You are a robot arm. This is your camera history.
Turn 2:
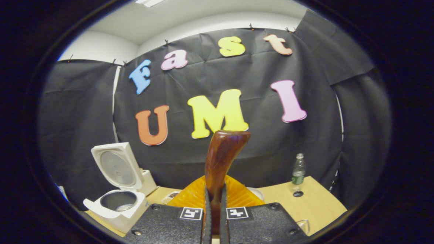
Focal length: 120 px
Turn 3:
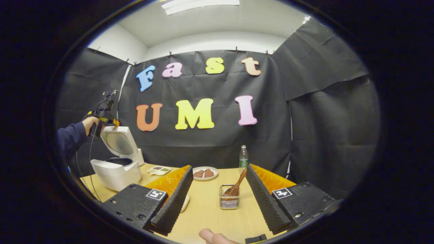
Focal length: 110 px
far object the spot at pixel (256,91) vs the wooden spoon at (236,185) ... the spot at pixel (256,91)
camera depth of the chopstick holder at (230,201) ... 310 millimeters
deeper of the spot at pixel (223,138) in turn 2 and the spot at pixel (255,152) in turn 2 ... the spot at pixel (255,152) in turn 2
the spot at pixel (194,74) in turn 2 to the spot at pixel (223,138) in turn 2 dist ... 812 millimeters
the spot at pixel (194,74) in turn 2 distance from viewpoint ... 777 millimeters
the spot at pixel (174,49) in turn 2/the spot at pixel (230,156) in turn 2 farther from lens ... the spot at pixel (174,49) in turn 2
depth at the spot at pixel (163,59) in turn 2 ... 811 millimeters
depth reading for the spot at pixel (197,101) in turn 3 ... 982 millimeters
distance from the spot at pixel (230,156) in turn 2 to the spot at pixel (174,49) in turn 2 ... 1115 millimeters
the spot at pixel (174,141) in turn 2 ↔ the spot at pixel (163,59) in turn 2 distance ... 780 millimeters
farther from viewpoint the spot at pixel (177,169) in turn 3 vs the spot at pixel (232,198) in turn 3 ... the spot at pixel (177,169) in turn 3
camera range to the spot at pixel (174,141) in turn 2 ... 749 millimeters
